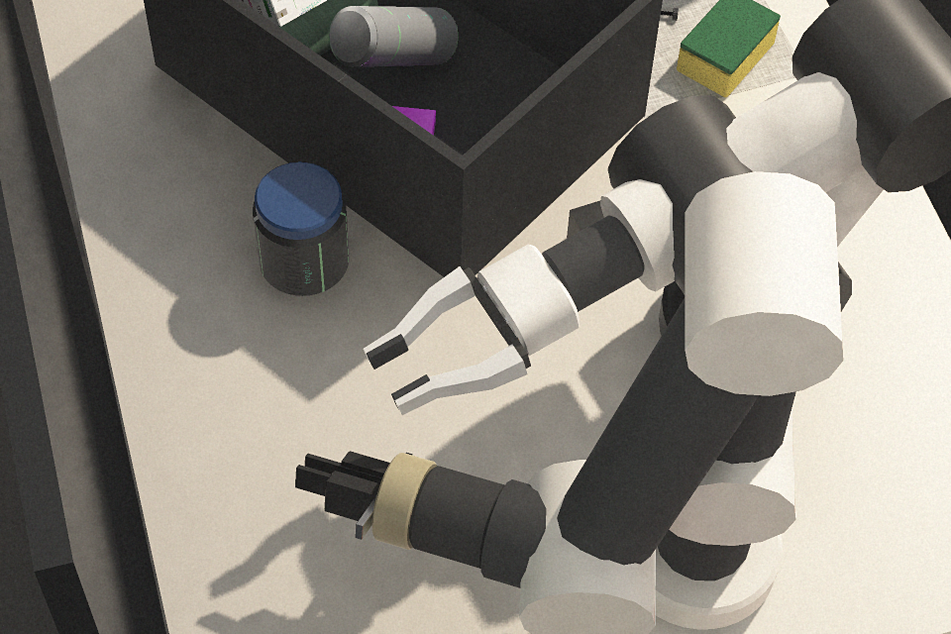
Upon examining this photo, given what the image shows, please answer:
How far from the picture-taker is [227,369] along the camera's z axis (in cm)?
159.6

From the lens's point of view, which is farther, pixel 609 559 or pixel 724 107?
pixel 724 107

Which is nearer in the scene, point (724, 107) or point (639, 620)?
point (639, 620)

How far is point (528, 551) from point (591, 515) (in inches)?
2.63

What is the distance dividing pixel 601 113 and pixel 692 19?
0.213 metres

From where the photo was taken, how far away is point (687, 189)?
1.398 metres

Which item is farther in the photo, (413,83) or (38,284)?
(413,83)

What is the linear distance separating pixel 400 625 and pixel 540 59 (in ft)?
1.926

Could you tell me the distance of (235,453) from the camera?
5.093ft

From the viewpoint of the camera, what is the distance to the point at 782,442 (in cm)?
132.3

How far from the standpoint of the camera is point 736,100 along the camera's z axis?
5.800 feet

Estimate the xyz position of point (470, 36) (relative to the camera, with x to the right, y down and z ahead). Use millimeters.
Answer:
(-5, -267, 1800)

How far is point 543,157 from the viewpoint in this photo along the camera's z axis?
1.618m

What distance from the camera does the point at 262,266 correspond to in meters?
1.630

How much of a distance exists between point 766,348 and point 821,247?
0.071 metres

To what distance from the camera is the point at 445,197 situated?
1.554 meters

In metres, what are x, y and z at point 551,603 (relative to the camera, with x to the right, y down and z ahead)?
(0.053, 0.200, 1.323)
